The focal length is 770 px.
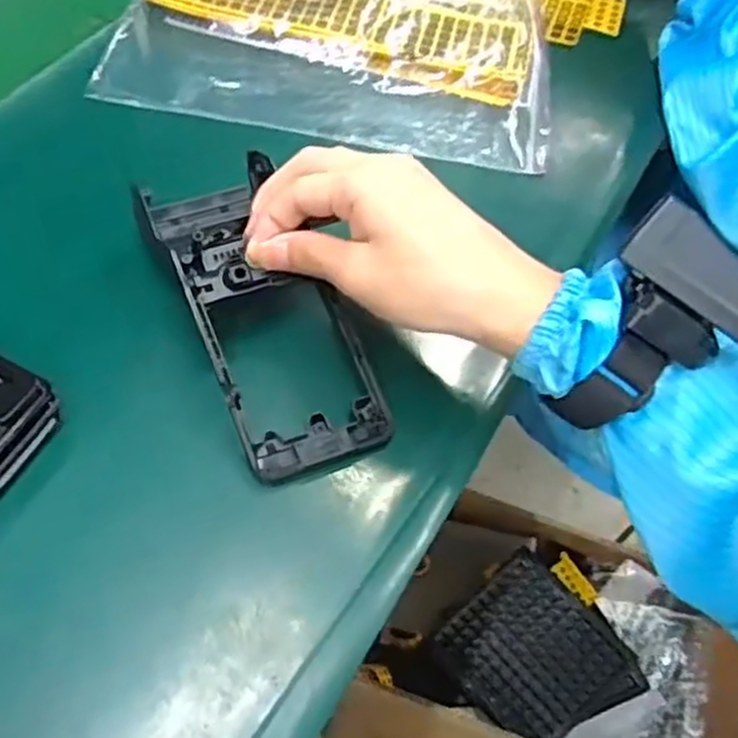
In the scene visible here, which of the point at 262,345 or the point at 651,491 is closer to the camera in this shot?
the point at 651,491

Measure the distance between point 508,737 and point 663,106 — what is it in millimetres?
531

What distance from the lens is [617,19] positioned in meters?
0.617

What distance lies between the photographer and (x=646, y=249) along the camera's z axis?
1.036 feet

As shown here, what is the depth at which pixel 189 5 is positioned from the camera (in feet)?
1.762

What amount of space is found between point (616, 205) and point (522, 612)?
0.511m

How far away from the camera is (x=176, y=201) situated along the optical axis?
0.434 m

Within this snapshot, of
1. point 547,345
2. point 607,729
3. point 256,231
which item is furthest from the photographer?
point 607,729

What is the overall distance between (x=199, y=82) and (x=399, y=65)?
0.438ft

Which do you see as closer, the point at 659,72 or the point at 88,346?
the point at 88,346

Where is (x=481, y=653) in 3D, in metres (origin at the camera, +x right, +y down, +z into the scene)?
(0.118, 0.310, 0.850)

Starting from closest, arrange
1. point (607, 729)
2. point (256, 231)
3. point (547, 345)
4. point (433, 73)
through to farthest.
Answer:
point (547, 345) < point (256, 231) < point (433, 73) < point (607, 729)

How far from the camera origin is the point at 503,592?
0.870 m

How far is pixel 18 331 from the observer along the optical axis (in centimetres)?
36.7

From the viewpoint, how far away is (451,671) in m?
0.848

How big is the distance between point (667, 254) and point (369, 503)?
0.541 feet

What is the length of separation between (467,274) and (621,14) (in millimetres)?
386

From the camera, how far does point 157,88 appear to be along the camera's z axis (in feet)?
1.640

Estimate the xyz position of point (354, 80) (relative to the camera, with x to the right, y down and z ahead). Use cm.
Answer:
(-1.3, -19.2, 53.1)

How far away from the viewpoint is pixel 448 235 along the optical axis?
34.2cm

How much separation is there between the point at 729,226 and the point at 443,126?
0.644 feet

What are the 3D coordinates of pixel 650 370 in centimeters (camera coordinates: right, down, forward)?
(10.9, 0.2, 32.5)

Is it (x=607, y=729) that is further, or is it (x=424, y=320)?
(x=607, y=729)
